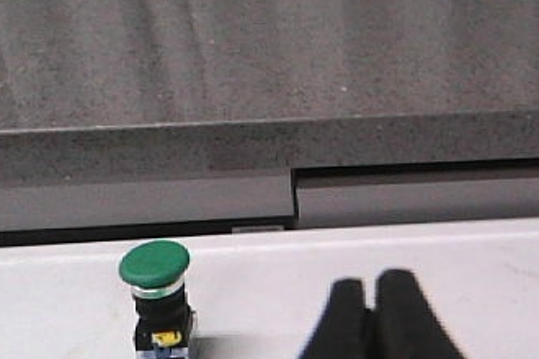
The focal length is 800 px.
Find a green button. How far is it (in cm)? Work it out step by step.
Location: (159, 263)
Opposite edges: (120, 264), (187, 264)
Apparent span = 187 - 120 = 67 px
Physical span ≈ 3.8 cm
Depth = focal length * physical span / apparent span = 800 * 3.8 / 67 = 45.4 cm
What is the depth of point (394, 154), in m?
0.57
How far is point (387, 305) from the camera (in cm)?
10.1
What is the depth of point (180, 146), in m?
0.56
